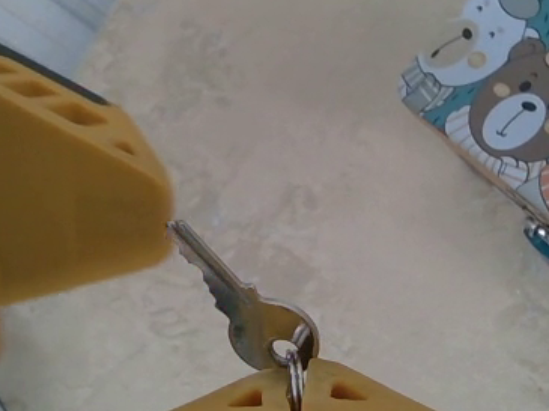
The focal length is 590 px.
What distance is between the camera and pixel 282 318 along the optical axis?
0.090m

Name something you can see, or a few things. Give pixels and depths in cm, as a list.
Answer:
- table (330,80): 40.9 cm

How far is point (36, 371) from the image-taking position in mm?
490

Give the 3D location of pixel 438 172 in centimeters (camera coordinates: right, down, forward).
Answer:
(9.2, -1.9, 32.8)

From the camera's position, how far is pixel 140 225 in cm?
10.9

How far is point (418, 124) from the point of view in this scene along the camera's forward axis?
1.143 feet

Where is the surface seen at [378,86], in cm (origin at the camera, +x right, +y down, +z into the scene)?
(6.8, -7.7, 38.0)

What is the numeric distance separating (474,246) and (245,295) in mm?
233

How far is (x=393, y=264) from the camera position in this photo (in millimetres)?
324

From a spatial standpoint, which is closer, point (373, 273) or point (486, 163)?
point (486, 163)

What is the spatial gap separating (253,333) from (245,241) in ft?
1.014

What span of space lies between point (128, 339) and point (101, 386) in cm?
3.8

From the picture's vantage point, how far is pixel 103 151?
10.8 cm

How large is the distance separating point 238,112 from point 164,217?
359 millimetres

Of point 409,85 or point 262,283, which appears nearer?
point 409,85

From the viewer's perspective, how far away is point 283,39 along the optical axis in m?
0.460

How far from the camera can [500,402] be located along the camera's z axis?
264 mm
